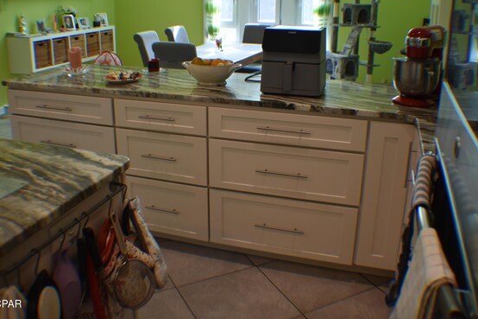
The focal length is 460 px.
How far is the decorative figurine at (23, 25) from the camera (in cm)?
545.7
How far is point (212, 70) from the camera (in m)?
2.477
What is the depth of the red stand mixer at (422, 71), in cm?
202.7
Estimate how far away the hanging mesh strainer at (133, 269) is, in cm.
129.1
